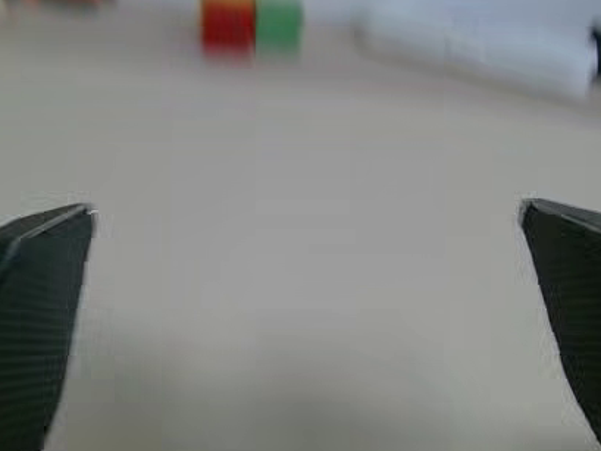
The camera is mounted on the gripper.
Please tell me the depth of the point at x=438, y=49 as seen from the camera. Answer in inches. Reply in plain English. Relative to the camera, the point at x=438, y=49 sits at a depth of 20.3 in.
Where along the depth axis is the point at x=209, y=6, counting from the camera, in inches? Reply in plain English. The z-distance from the camera to the point at x=209, y=6 is 17.8 in.
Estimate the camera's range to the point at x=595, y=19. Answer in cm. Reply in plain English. Measured from the camera, the point at x=595, y=19 is 60.8 cm away.
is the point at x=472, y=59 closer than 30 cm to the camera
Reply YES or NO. NO
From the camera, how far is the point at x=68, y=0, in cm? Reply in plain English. Along the camera's viewing axis, the point at x=68, y=0 is 54.6 cm out.
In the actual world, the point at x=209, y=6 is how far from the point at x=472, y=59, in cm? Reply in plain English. In the real scene, the point at x=209, y=6 and the point at x=472, y=59 are separated by 23.1 cm, point to point.
